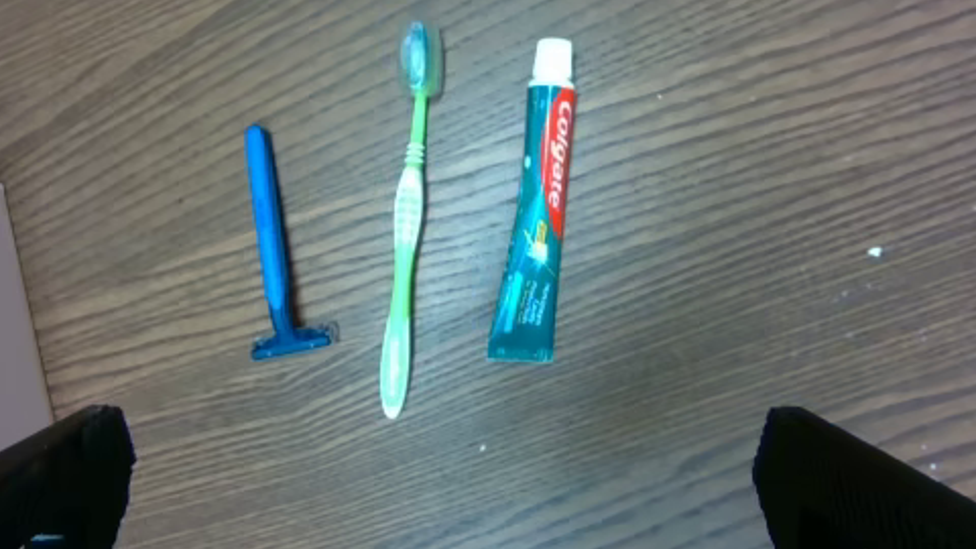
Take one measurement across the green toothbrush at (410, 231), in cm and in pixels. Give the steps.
Physical span: about 18.3 cm
Edges: (399, 412), (424, 24)
Span in pixels = sqrt((424 - 399)^2 + (412 - 24)^2) = 389 px
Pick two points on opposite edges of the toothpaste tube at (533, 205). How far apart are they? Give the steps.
Physical span: about 14.6 cm
Edges: (519, 361), (549, 39)
Span in pixels = sqrt((549 - 519)^2 + (361 - 39)^2) = 323 px
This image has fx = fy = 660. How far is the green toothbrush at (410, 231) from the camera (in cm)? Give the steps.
Depth = focal length * physical span / span in pixels = 660 * 18.3 / 389 = 31.0 cm
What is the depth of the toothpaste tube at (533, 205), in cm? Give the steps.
Depth = focal length * physical span / span in pixels = 660 * 14.6 / 323 = 29.8 cm
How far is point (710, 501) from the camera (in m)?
0.288
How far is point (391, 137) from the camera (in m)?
0.328
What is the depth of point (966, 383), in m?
0.274
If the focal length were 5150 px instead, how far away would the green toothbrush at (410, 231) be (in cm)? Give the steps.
Depth = focal length * physical span / span in pixels = 5150 * 18.3 / 389 = 242.3 cm
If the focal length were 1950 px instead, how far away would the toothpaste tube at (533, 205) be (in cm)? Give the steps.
Depth = focal length * physical span / span in pixels = 1950 * 14.6 / 323 = 88.1 cm
